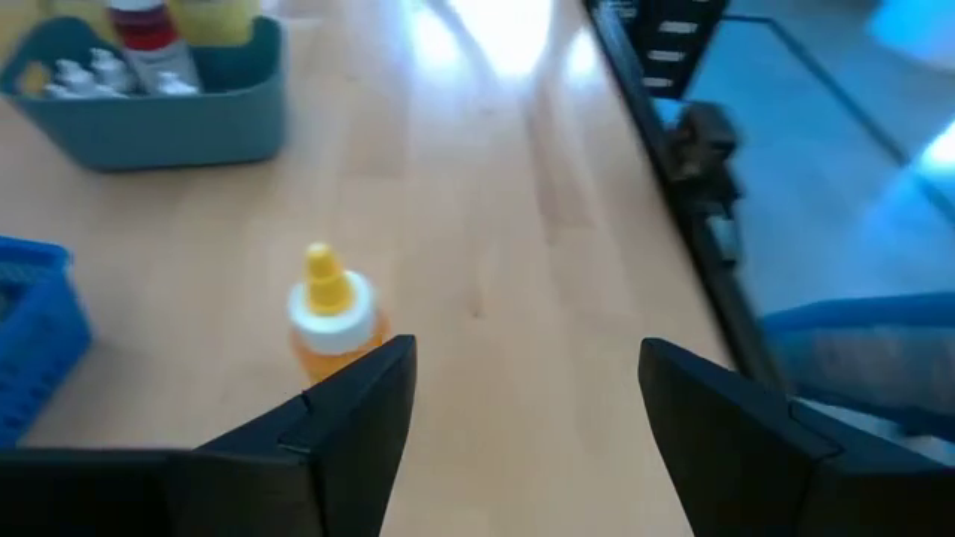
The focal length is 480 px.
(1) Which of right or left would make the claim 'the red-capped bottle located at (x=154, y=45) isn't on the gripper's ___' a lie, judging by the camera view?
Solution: left
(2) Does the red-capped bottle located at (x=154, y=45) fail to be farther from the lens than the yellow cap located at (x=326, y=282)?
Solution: no
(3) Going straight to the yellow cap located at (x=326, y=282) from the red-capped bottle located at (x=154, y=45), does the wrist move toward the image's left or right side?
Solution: right
